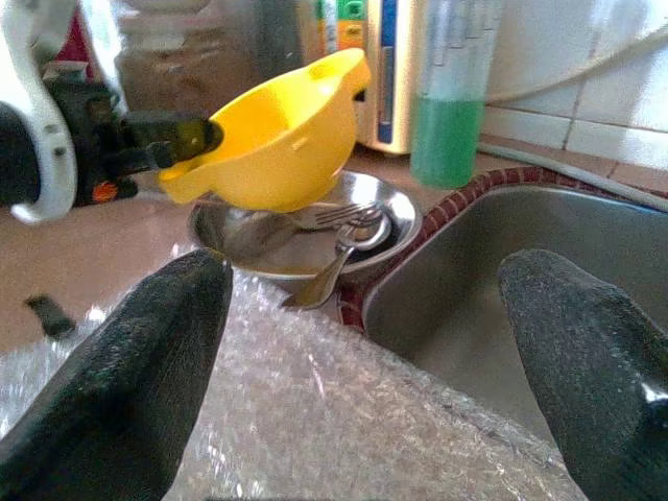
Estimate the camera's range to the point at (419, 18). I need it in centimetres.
34.8 centimetres
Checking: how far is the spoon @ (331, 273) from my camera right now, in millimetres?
232 millimetres
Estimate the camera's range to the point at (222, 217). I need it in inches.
12.5 inches
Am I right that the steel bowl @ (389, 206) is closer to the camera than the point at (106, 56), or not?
yep
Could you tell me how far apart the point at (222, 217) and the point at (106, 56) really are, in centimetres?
32.2 centimetres
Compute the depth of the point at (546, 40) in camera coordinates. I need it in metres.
0.445 metres
